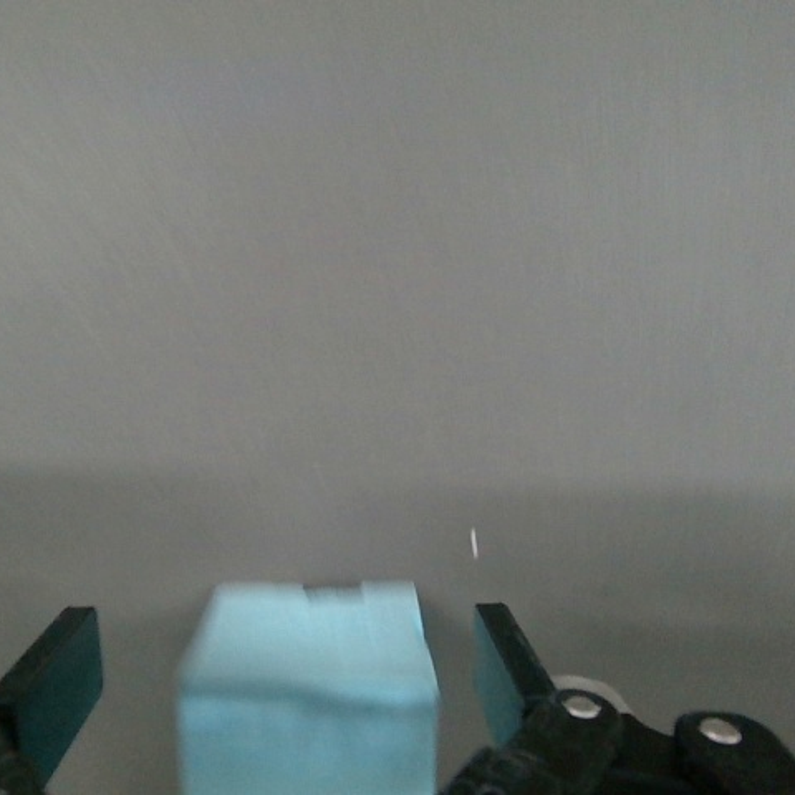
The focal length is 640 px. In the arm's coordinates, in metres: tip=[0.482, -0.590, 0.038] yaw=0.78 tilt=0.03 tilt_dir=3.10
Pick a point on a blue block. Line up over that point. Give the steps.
Blue block: pixel (308, 686)
Going straight down, the gripper lands at: (291, 634)
Error right in the image ≈ 0.005 m
Error up in the image ≈ -0.005 m
Image right, in the arm's axes = (cos(yaw), sin(yaw)) = (cos(0.78), sin(0.78)) = (0.711, 0.703)
Image up, in the arm's axes = (-sin(yaw), cos(yaw)) = (-0.703, 0.711)
Move = error right × image right + error up × image up = 0.005 × (0.711, 0.703) + (-0.005) × (-0.703, 0.711) = (0.007, 0.000) m
Goal = tip + move = (0.482, -0.590) + (0.007, 0.000) = (0.489, -0.590) m
Length of the move = √(0.007² + 0.000²) = 0.007 m
Lined up already (within 0.02 m)? 0.007 < 0.02, so yes
